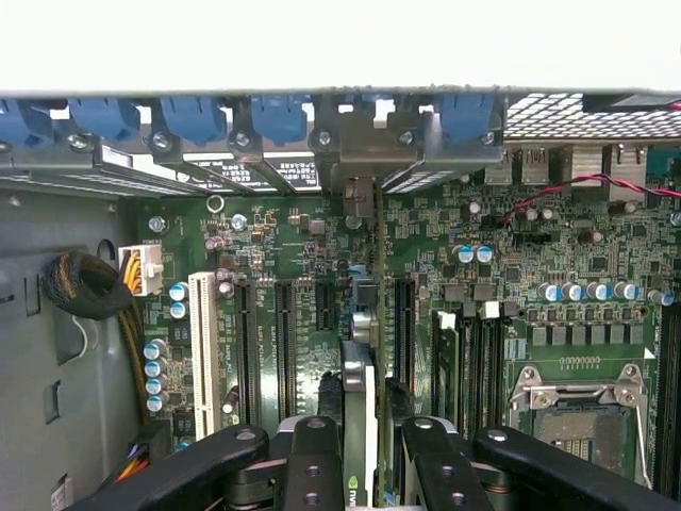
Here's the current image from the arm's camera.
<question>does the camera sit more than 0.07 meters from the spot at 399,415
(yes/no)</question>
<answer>yes</answer>
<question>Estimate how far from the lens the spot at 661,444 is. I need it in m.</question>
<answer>approx. 0.227 meters</answer>
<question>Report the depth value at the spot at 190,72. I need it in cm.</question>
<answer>approx. 6.3 centimeters</answer>
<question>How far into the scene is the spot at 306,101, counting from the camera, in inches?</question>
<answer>approx. 3.9 inches</answer>
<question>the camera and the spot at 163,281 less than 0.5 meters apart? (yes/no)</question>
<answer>yes</answer>
